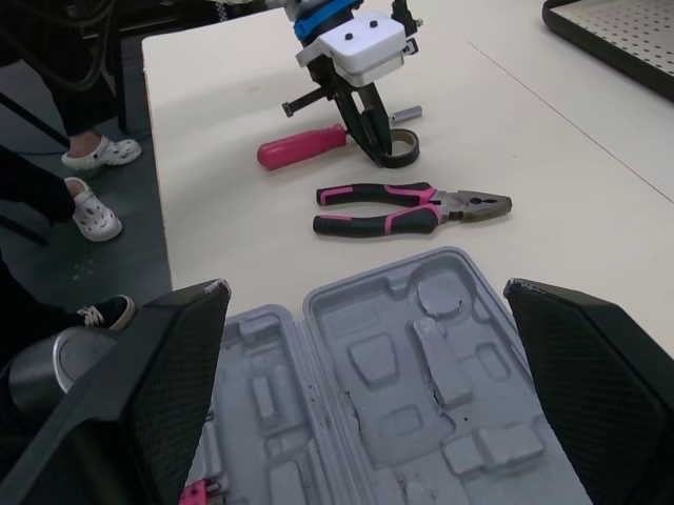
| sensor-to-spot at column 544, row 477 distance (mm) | 209 |
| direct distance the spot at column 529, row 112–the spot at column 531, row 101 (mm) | 19 |
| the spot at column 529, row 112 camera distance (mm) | 419 |
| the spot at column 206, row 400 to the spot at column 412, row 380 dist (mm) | 183 |
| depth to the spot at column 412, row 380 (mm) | 247 |
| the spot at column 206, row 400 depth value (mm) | 85 |
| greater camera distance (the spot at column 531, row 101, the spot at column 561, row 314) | spot at column 531, row 101 |
